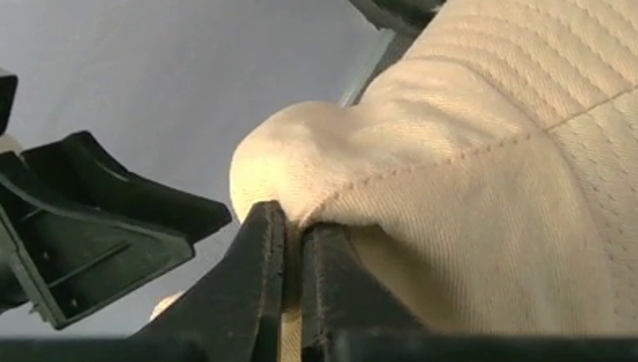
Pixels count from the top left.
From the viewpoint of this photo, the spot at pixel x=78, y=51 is 75.8 centimetres away.
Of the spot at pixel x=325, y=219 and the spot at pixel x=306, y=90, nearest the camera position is the spot at pixel x=325, y=219.
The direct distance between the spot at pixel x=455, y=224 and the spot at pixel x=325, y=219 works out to 2.4 centimetres.
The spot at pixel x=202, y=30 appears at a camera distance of 80.5 centimetres.
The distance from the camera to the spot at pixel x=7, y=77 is 40.5 centimetres.
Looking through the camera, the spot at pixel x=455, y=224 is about 13.0 centimetres away.
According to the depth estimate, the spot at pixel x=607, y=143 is 13.7 centimetres from the camera.
